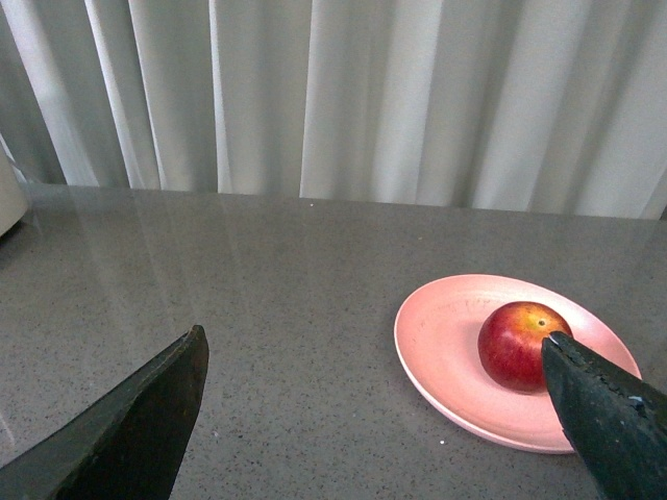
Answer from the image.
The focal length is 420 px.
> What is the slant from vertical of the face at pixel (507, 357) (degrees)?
17
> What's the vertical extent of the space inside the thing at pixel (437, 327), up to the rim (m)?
0.023
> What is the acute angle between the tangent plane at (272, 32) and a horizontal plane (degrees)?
86
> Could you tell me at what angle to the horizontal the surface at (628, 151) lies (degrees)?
87
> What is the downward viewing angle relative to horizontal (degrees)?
31
